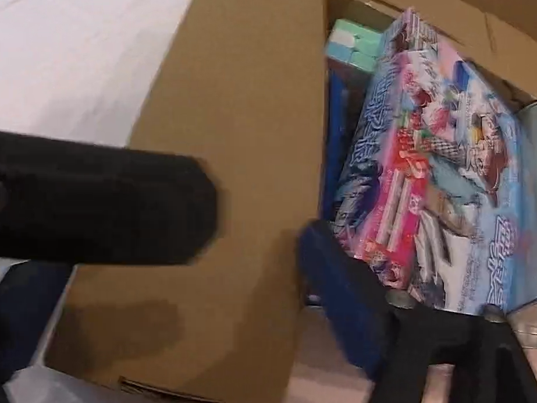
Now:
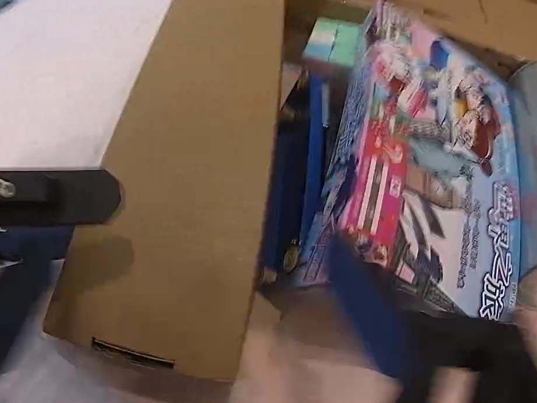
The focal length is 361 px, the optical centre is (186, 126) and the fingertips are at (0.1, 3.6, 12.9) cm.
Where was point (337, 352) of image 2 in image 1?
[336, 375]
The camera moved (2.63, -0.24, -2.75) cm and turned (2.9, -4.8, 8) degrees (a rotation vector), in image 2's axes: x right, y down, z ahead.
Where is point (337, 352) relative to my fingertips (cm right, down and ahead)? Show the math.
Match in image 1: (336, 375)
Lens distortion: too large to triangulate
Depth ≈ 17.3 cm
Right of the camera ≈ 9.2 cm
Down from the camera ≈ 13.7 cm
From the fingertips = (right, down, depth) - fingertips = (9.2, 13.7, 17.3) - (0.1, 3.6, 12.9) = (9.1, 10.1, 4.4) cm
Between the fingers? no
